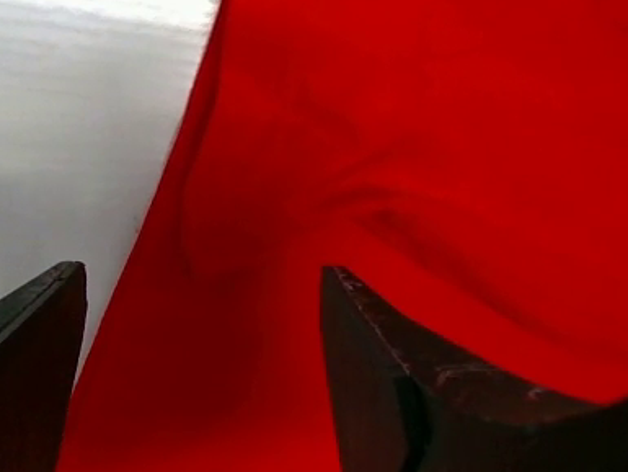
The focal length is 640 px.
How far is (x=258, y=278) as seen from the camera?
7.52 inches

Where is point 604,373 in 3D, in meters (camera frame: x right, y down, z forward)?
(0.095, 0.045, 0.229)

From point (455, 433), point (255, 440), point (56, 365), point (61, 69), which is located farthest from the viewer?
point (255, 440)

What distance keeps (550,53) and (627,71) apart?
25 mm

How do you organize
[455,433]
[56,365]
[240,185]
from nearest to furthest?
[455,433] < [56,365] < [240,185]

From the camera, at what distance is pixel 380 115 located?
0.185 m

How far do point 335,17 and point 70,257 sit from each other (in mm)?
99

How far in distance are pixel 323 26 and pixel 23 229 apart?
0.100 meters

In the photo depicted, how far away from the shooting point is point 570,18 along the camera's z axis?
0.622ft

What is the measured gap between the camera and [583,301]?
0.218 meters

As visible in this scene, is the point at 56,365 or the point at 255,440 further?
the point at 255,440

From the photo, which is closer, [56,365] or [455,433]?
[455,433]

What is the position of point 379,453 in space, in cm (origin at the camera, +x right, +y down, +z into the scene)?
(0.9, 3.1, 9.4)

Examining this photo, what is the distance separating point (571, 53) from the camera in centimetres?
19.3

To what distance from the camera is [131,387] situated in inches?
7.55

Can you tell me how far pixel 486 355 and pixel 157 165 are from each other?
122 mm

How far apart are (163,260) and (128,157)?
32 millimetres

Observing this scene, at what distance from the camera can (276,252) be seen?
190 millimetres

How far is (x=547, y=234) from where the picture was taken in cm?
20.8

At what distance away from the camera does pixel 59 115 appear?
6.45 inches

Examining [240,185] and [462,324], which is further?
[462,324]

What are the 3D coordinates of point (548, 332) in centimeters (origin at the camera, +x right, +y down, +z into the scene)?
(7.5, 3.1, 21.9)

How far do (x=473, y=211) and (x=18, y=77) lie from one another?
136 mm
